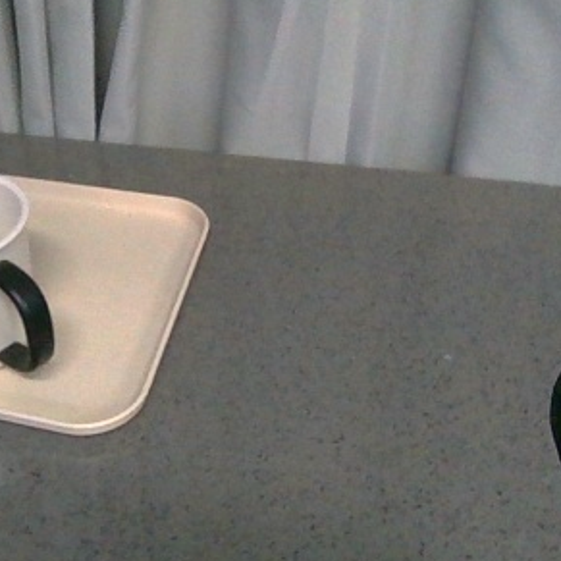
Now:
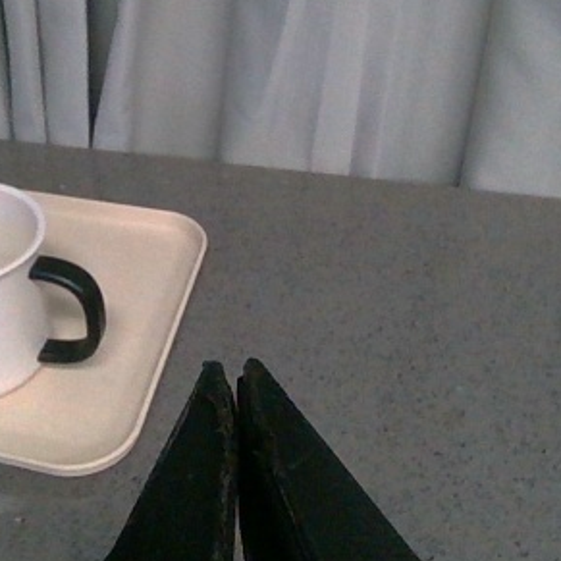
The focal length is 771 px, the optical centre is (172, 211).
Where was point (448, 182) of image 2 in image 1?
[438, 169]
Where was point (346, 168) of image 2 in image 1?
[341, 157]
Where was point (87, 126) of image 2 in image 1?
[94, 119]
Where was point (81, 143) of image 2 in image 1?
[88, 136]
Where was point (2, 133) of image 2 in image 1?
[12, 128]
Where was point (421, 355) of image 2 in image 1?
[411, 327]
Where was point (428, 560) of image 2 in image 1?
[417, 508]
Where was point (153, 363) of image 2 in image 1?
[158, 335]
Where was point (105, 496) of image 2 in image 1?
[114, 453]
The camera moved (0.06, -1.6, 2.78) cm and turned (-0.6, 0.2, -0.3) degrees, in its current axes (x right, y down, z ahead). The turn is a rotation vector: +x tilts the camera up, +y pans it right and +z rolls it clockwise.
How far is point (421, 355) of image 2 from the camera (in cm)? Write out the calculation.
Match in image 1: (411, 327)
Lens distortion: small
Corrected for the turn = (411, 327) rotated by (0.6, -0.2, 0.3) degrees = (407, 320)
Shift in y = 320 - 355 = -35 px
Pixels from centre = 320 - 211 = 109 px
Depth = (focal length × move down - pixels from centre × move ahead) / shift = (771 × (-1.6) - 109 × 2.78) / (-35) = (-1233.6 - 303.02) / (-35) = -1536.62 / (-35) = 43.9 cm
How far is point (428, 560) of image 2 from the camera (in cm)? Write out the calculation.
Match in image 1: (417, 508)
Lens distortion: small
Corrected for the turn = (417, 508) rotated by (0.6, -0.2, 0.3) degrees = (412, 500)
Shift in y = 500 - 560 = -60 px
Pixels from centre = 500 - 211 = 289 px
Depth = (focal length × move down - pixels from centre × move ahead) / shift = (771 × (-1.6) - 289 × 2.78) / (-60) = (-1233.6 - 803.42) / (-60) = -2037.02 / (-60) = 34.0 cm
